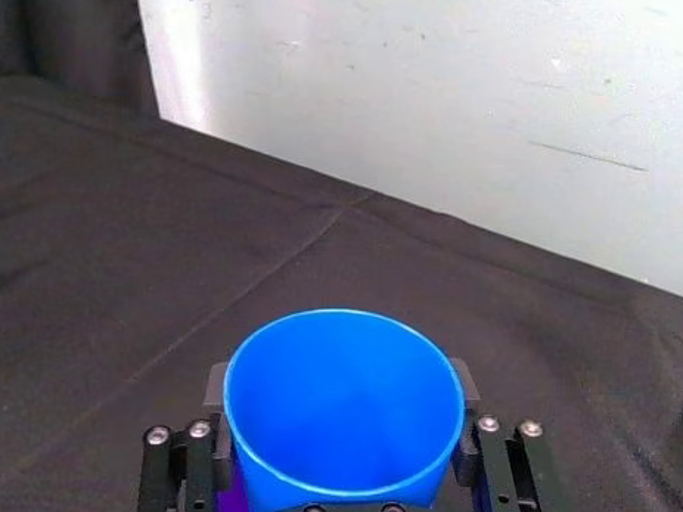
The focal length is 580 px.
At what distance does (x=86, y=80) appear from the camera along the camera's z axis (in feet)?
2.684

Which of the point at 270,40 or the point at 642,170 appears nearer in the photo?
the point at 642,170

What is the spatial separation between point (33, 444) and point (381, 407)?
192 mm

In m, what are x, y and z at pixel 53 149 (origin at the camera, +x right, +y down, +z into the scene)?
(-0.284, -0.105, 0.555)

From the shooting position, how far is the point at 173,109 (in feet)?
3.264

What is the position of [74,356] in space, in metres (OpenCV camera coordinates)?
(-0.155, 0.058, 0.325)

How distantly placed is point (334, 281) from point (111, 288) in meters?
0.149

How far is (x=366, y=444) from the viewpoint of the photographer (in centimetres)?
19.7

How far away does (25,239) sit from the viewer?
42.5cm

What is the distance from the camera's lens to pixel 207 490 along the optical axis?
0.142 m

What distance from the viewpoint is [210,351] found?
1.080 feet

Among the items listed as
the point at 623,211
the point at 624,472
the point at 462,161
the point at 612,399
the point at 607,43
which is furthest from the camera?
the point at 462,161

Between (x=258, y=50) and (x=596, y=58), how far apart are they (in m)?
0.471

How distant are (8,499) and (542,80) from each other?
23.43 inches

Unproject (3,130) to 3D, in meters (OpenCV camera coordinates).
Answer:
(-0.360, -0.134, 0.595)

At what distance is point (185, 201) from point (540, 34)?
1.297 feet

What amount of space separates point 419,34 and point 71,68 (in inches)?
19.20

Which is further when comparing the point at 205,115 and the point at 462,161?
the point at 205,115

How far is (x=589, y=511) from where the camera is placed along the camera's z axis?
25.0cm

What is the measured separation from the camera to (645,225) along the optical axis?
2.064 feet

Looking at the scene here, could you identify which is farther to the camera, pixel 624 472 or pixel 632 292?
pixel 632 292

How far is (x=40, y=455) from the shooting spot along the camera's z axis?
27.0 cm

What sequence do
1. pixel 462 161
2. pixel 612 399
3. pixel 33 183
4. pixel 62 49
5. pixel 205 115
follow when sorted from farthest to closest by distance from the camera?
1. pixel 205 115
2. pixel 62 49
3. pixel 462 161
4. pixel 33 183
5. pixel 612 399
